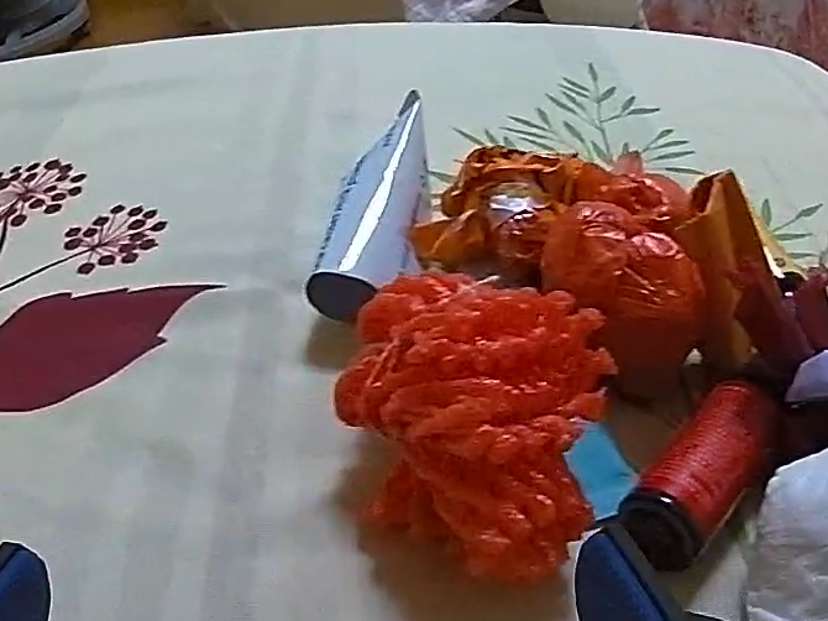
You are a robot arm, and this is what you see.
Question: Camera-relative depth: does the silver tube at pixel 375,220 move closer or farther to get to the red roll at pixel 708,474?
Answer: closer

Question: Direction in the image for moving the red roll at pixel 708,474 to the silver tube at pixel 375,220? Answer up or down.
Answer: up

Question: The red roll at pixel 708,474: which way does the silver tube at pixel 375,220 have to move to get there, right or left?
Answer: right

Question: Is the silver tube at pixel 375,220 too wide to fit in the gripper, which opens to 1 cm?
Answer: yes

